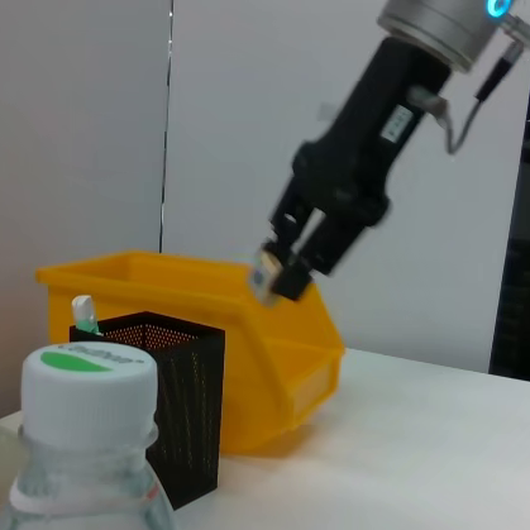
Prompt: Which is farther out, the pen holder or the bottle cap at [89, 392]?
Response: The pen holder.

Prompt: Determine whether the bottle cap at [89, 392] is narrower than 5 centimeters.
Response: Yes.

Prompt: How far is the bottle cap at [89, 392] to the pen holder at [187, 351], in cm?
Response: 28.9 centimeters.

